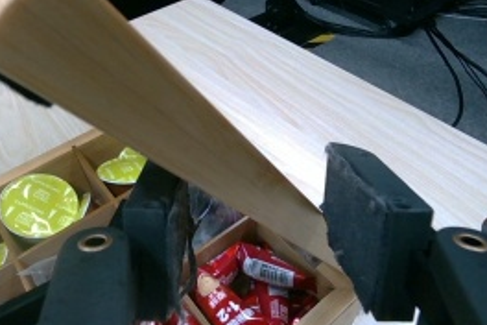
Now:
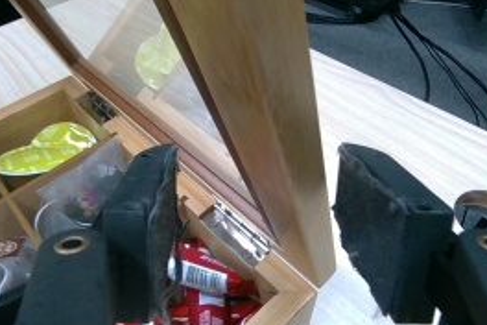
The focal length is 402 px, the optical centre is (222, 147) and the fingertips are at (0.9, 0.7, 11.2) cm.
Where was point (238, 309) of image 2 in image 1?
[298, 301]
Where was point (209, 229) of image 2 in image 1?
[275, 234]
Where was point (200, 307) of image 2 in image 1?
[270, 297]
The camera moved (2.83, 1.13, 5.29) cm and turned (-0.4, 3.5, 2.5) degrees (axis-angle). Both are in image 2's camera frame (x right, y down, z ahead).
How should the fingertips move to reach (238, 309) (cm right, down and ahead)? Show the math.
Match in image 1: (298, 301)
Lens distortion: small
Without the rotation = (298, 301) rotated by (0.4, -3.5, -2.5) degrees = (279, 293)
Parallax in x = 279 - 238 = 41 px
Pixels from centre = 279 - 222 = 57 px
Depth = (focal length * move right - pixels from centre * move ahead) / parallax = (402 * 2.83 - 57 * 5.29) / 41 = (1137.66 - 301.53) / 41 = 836.13 / 41 = 20.4 cm
Right of the camera = (x - centre x) * depth / focal length = (238 - 222) * 20.4 / 402 = 0.8 cm
Down from the camera = (y - centre y) * depth / focal length = (309 - 147) * 20.4 / 402 = 8.2 cm
Offset = (right, down, depth) - fingertips = (0.8, 8.2, 20.4) - (0.9, 0.7, 11.2) = (-0.1, 7.5, 9.2) cm
Between the fingers? no
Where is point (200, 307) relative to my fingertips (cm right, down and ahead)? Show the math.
Match in image 1: (270, 297)
Lens distortion: small
Without the rotation = (270, 297) rotated by (0.4, -3.5, -2.5) degrees = (252, 291)
Parallax in x = 252 - 200 = 52 px
Pixels from centre = 252 - 222 = 30 px
Depth = (focal length * move right - pixels from centre * move ahead) / parallax = (402 * 2.83 - 30 * 5.29) / 52 = (1137.66 - 158.7) / 52 = 978.96 / 52 = 18.8 cm
Right of the camera = (x - centre x) * depth / focal length = (200 - 222) * 18.8 / 402 = -1.0 cm
Down from the camera = (y - centre y) * depth / focal length = (307 - 147) * 18.8 / 402 = 7.5 cm
Offset = (right, down, depth) - fingertips = (-1.0, 7.5, 18.8) - (0.9, 0.7, 11.2) = (-1.9, 6.8, 7.6) cm
Between the fingers? no
